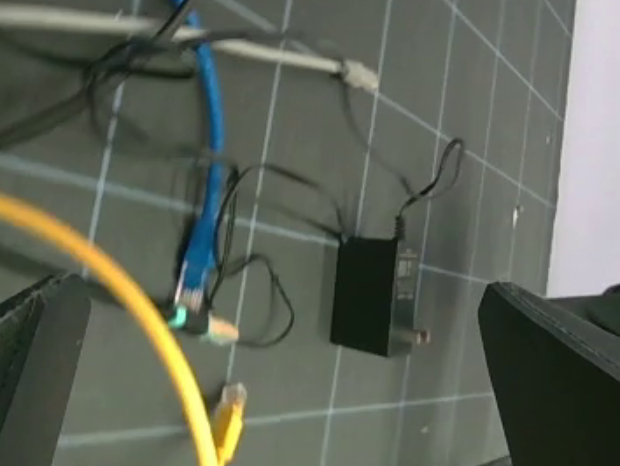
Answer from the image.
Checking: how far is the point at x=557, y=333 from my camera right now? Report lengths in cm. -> ~10.9 centimetres
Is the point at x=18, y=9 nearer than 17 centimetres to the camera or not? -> no
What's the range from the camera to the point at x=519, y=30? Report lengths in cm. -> ~70.2 centimetres
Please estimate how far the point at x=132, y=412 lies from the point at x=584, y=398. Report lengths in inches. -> ~10.1 inches
